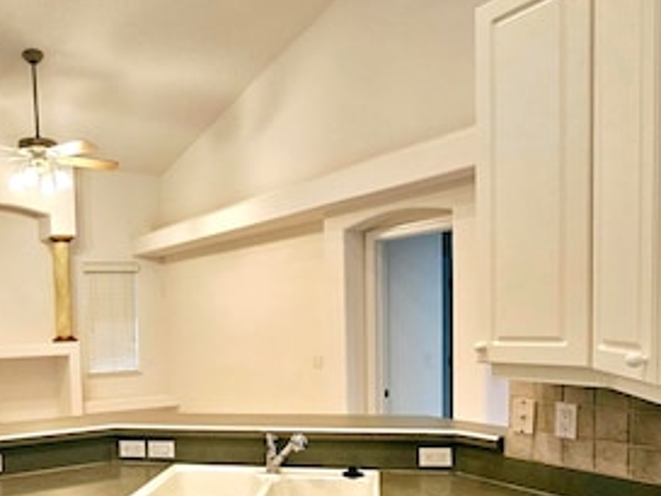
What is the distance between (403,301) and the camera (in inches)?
206

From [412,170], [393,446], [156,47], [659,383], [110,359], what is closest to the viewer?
[659,383]

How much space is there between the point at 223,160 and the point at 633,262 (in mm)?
5035

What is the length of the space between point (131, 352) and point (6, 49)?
11.1 ft

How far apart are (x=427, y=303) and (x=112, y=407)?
3650 millimetres

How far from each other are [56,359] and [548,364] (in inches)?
222

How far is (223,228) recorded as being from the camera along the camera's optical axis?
574cm

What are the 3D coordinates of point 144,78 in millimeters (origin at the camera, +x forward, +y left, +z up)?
(5491, 1624, 1396)

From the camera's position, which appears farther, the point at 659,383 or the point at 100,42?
the point at 100,42

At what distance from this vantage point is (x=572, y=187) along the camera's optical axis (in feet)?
5.90

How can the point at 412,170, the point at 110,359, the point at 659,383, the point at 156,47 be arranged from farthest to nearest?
the point at 110,359, the point at 156,47, the point at 412,170, the point at 659,383

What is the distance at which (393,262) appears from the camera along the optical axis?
206 inches

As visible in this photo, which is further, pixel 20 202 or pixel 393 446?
pixel 20 202

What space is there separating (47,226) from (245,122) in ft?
7.41

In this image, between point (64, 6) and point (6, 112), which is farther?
point (6, 112)

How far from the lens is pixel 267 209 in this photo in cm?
528

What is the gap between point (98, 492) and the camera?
79.9 inches

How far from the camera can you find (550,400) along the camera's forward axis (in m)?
2.16

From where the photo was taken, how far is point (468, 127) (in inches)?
158

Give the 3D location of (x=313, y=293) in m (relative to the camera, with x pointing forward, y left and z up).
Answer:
(5.39, 0.19, -0.42)

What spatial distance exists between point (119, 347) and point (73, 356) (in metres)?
0.73

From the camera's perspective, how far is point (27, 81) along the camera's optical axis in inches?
203

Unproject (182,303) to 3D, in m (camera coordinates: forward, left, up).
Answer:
(6.82, 1.66, -0.63)
